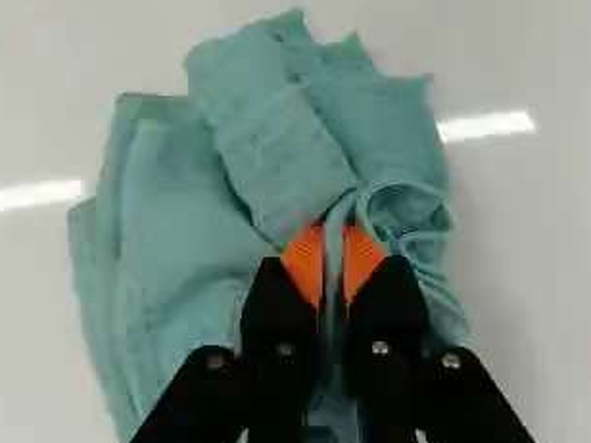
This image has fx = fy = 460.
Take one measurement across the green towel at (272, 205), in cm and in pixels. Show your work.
Real size ≈ 17.5 cm
Endpoints: (74, 264), (444, 156)
Size in pixels = √((444 - 74)² + (264 - 156)²) = 385 px
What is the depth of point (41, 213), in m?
0.228
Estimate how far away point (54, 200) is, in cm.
23.0
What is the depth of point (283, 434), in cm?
10.4
